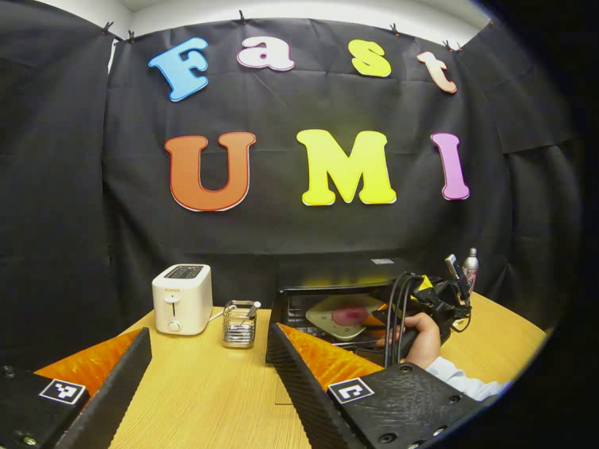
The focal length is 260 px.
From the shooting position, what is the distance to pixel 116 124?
0.629m

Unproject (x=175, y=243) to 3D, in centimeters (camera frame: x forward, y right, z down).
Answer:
(73.1, -38.7, 7.0)

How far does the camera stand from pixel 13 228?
1.085 feet

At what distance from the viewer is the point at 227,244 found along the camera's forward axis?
0.756m

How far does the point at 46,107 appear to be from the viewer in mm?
377

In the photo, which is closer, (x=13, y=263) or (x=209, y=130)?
(x=13, y=263)

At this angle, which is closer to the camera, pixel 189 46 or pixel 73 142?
pixel 73 142

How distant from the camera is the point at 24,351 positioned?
0.992ft

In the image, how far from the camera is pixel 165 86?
2.358 ft

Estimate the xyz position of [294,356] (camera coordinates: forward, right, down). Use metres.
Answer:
(0.110, 0.003, 0.072)

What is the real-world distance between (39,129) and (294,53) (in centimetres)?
94.7

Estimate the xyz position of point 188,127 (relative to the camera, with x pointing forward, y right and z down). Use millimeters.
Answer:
(744, -353, -378)

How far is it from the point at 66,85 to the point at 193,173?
569 mm

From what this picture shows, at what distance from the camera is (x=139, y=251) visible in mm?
733

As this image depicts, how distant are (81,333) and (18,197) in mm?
533

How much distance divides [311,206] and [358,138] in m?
0.317

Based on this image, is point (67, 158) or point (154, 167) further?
point (154, 167)

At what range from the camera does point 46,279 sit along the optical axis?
1.399 ft

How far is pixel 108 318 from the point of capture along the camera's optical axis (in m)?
0.631

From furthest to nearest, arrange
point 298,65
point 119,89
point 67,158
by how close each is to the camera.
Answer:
1. point 298,65
2. point 119,89
3. point 67,158

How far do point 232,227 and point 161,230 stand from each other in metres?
0.235

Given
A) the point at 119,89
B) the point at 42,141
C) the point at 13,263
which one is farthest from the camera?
the point at 119,89

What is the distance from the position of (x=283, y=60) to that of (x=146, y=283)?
1078 millimetres
